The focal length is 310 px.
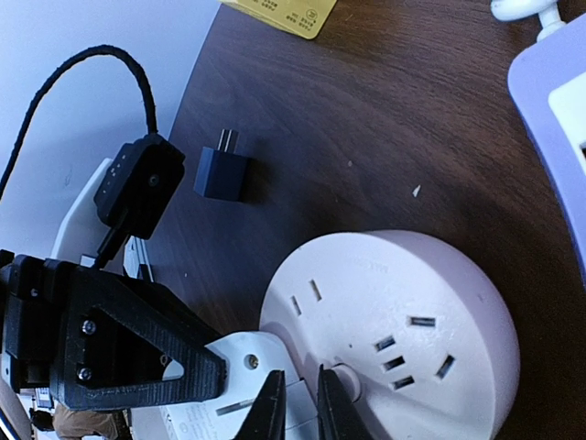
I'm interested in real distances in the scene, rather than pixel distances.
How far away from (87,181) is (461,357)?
541 mm

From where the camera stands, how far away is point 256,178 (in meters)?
0.204

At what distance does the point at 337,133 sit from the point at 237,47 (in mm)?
183

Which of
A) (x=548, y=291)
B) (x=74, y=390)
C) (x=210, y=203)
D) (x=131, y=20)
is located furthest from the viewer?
(x=131, y=20)

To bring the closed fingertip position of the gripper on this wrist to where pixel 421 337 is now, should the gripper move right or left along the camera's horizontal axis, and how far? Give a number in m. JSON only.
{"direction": "right", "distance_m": 0.031}

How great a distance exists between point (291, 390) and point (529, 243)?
0.094 meters

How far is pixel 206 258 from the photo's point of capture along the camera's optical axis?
0.843 feet

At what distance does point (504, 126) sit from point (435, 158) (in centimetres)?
2.9

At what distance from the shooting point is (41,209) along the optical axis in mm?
414

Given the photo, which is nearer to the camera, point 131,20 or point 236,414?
point 236,414

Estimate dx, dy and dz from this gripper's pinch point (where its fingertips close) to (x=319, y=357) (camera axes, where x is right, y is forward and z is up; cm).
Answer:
(0.6, 1.1, 0.5)

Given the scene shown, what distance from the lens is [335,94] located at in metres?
0.154

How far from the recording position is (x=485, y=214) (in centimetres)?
9.1

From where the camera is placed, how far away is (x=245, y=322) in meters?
0.198

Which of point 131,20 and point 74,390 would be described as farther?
point 131,20

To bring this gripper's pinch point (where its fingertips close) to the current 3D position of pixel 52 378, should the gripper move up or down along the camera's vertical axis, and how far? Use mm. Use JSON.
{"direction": "down", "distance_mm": 20}

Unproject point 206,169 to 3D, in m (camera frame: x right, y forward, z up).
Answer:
(-0.062, 0.203, 0.033)

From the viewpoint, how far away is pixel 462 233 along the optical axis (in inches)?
3.83

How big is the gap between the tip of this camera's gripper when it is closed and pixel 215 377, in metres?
0.031

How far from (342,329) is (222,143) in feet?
0.540

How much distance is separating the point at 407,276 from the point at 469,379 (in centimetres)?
3.3

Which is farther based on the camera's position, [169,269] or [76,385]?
[169,269]

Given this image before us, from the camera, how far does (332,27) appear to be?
0.160m

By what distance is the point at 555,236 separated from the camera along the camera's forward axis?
2.83 inches

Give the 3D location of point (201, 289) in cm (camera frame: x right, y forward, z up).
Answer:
(-8.3, 25.9, -6.2)

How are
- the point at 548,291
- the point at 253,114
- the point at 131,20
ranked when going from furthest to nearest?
the point at 131,20, the point at 253,114, the point at 548,291

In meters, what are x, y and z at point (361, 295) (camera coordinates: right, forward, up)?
(0.020, 0.094, -0.024)
